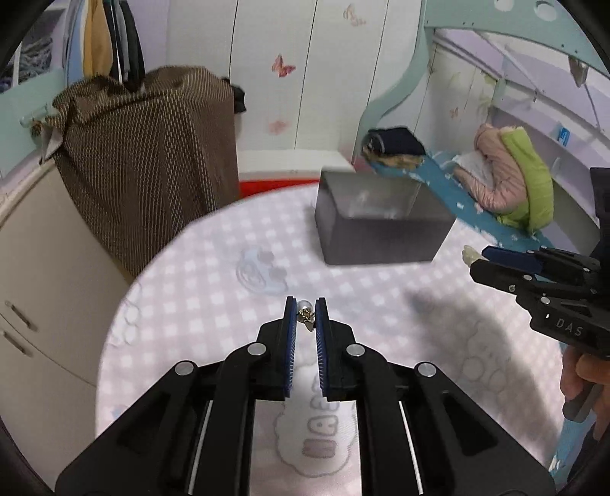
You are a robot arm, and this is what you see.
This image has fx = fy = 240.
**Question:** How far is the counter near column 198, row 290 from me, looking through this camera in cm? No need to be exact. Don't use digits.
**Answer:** Twenty-one centimetres

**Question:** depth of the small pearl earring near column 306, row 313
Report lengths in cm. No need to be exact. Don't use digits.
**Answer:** Thirteen centimetres

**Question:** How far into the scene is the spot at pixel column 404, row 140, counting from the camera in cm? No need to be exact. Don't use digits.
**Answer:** One hundred fourteen centimetres

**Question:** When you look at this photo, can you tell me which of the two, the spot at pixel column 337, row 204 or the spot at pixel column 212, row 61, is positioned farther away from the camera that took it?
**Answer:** The spot at pixel column 212, row 61

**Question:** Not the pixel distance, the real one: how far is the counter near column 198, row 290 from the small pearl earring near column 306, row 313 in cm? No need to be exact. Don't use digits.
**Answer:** Thirteen centimetres

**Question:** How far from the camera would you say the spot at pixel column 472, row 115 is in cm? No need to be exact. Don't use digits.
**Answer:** One hundred twenty-six centimetres

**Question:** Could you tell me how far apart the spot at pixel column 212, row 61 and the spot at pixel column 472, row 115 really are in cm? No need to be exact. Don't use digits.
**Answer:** One hundred eighty-one centimetres

